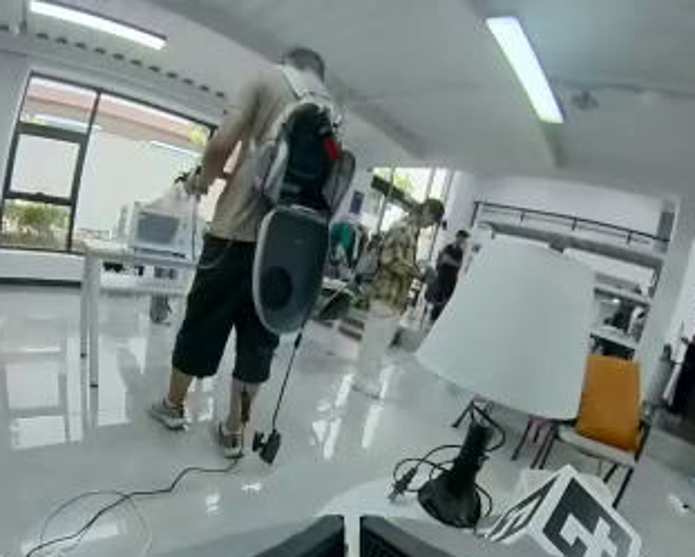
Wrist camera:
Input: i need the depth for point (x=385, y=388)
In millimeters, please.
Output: 2768
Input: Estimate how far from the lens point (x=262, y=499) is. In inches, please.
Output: 43.9
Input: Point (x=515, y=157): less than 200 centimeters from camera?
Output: No
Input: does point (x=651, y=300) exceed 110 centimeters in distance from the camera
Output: Yes
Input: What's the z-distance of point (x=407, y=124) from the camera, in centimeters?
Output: 421.9
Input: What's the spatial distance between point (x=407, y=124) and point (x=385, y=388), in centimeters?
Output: 327.2
